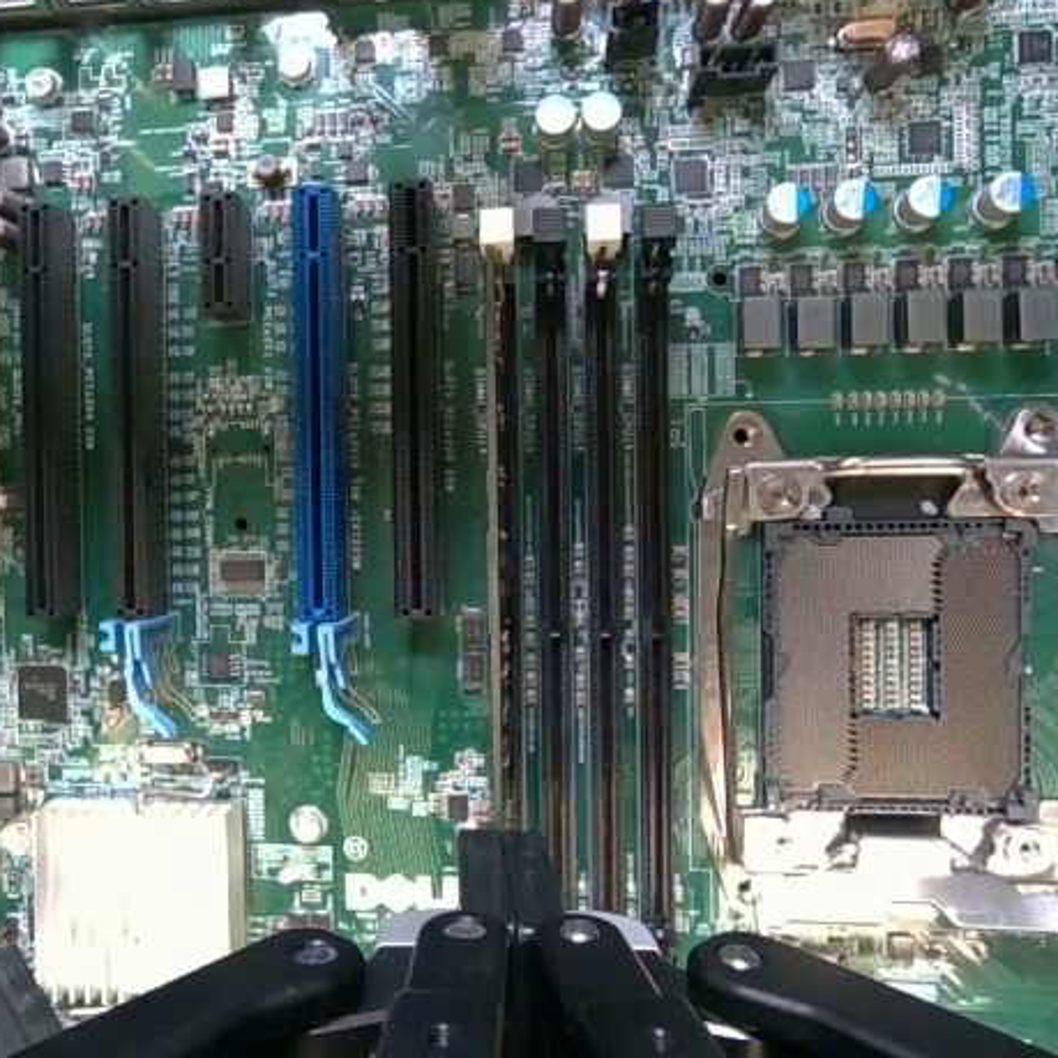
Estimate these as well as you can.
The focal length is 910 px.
Operator: Does the empty processor socket measure less than 22 mm from side to side?
Robot: No
Operator: What distance separates the empty processor socket from the camera (mm)? Reply in plain English.
Robot: Maybe 183 mm.
